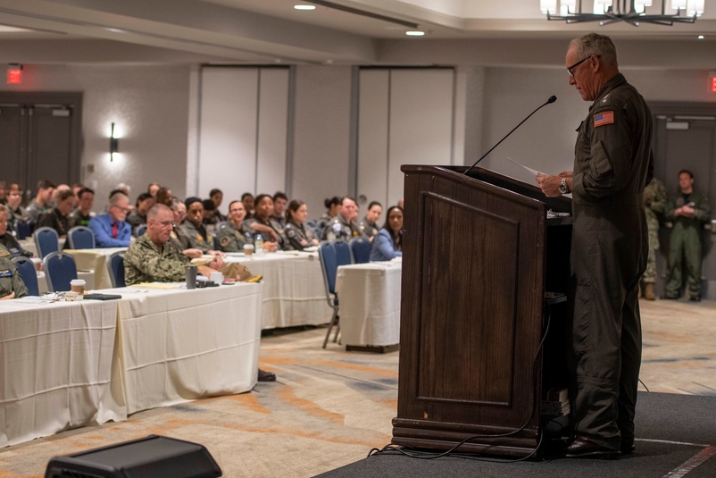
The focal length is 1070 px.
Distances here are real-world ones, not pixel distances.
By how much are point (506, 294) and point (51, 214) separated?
8.60m

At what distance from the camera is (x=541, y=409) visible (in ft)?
12.5

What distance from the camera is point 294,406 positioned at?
662cm

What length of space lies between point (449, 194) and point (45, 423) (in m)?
2.82

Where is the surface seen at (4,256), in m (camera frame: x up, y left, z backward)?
(-0.11, 2.13, -6.39)

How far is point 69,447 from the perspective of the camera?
5295 mm

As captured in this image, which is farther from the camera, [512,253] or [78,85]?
[78,85]

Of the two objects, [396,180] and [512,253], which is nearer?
[512,253]

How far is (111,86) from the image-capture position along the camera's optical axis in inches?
617

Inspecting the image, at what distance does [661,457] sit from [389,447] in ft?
3.17

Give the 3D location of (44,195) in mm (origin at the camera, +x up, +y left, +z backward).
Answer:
(563, 4038, -13636)

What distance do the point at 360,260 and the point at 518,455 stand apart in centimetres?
635

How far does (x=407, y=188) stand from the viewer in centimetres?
389

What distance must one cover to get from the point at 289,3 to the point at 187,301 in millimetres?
5030

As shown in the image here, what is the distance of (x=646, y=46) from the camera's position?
1295 cm

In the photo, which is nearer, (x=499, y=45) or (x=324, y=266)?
(x=324, y=266)

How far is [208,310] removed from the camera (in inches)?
259

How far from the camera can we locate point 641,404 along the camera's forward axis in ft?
16.0

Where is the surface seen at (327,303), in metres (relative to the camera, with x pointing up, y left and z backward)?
(-0.62, 0.30, -10.22)

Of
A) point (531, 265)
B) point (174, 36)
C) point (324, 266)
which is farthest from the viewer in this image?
point (174, 36)

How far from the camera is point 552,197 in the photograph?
4221 millimetres

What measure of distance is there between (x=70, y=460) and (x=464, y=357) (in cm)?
163

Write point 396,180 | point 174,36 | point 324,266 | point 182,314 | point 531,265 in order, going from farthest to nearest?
point 396,180
point 174,36
point 324,266
point 182,314
point 531,265
